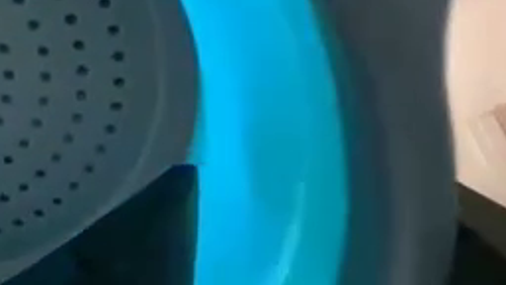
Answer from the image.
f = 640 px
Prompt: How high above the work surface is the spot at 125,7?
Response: ~0.0 inches

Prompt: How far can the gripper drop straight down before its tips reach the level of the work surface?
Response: ~2.0 inches

